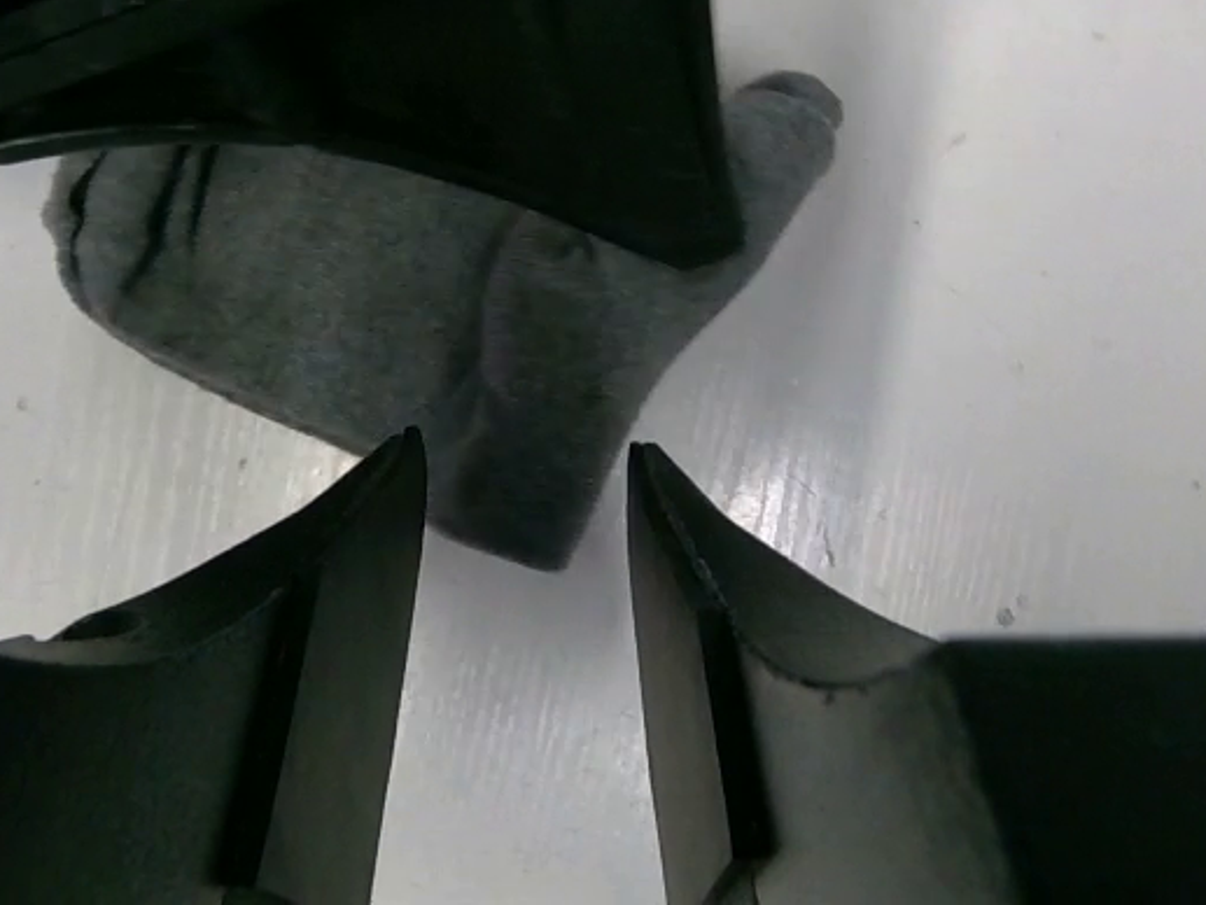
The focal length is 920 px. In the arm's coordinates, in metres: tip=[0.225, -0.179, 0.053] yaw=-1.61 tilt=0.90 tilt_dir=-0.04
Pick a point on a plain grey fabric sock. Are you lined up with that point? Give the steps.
Plain grey fabric sock: pixel (360, 299)
Spot straight below the gripper: (528, 450)
Offset right in the image ≈ -0.036 m
Offset up in the image ≈ 0.029 m
Image right, in the arm's axes = (cos(yaw), sin(yaw)) = (cos(-1.61), sin(-1.61)) = (-0.039, -0.999)
Image up, in the arm's axes = (-sin(yaw), cos(yaw)) = (0.999, -0.039)
Move = offset right × image right + offset up × image up = -0.036 × (-0.039, -0.999) + 0.029 × (0.999, -0.039) = (0.030, 0.035) m
Target = tip + move = (0.225, -0.179) + (0.030, 0.035) = (0.255, -0.144) m
Distance to move = √(0.030² + 0.035²) = 0.046 m
Lined up (within 0.02 m)? 0.046 ≥ 0.02, so no
